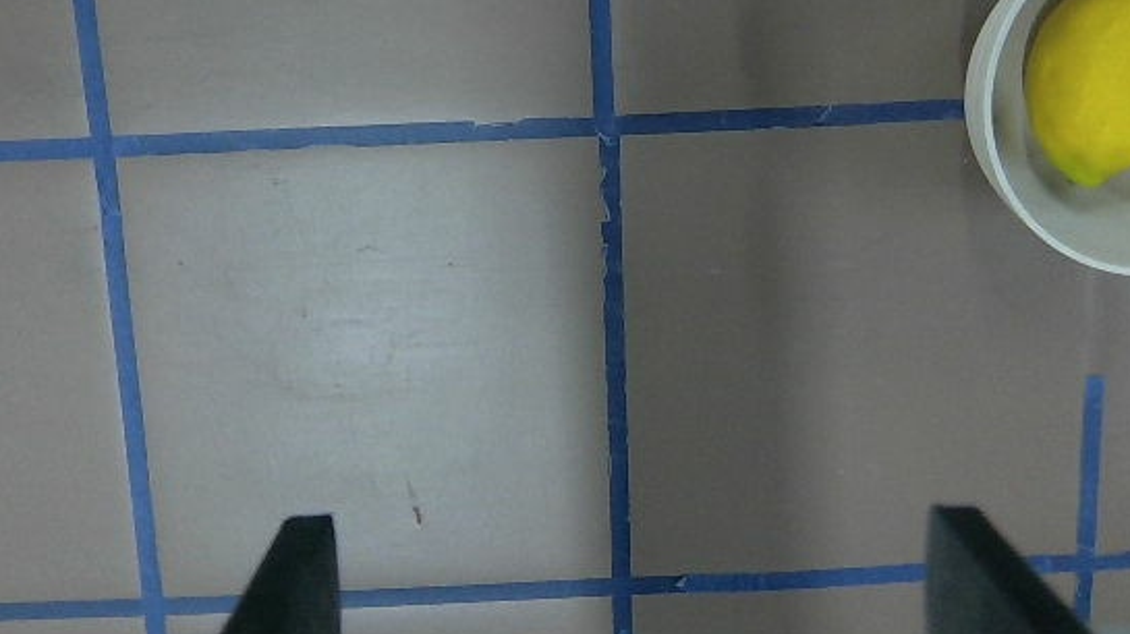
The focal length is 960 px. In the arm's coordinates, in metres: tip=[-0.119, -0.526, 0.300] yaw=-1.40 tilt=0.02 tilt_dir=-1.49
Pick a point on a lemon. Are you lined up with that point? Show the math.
Lemon: at (1110, 77)
Spot straight below the gripper: (568, 232)
Error right in the picture ≈ 0.225 m
Error up in the picture ≈ 0.069 m
Picture right, in the arm's axes = (cos(yaw), sin(yaw)) = (cos(-1.40), sin(-1.40)) = (0.170, -0.985)
Picture up, in the arm's axes = (-sin(yaw), cos(yaw)) = (0.985, 0.170)
Move = error right × picture right + error up × picture up = 0.225 × (0.170, -0.985) + 0.069 × (0.985, 0.170) = (0.106, -0.210) m
Goal = tip + move = (-0.119, -0.526) + (0.106, -0.210) = (-0.013, -0.736) m
Length of the move = √(0.106² + (-0.210)²) = 0.235 m
Lined up (within 0.02 m)? 0.235 ≥ 0.02, so no
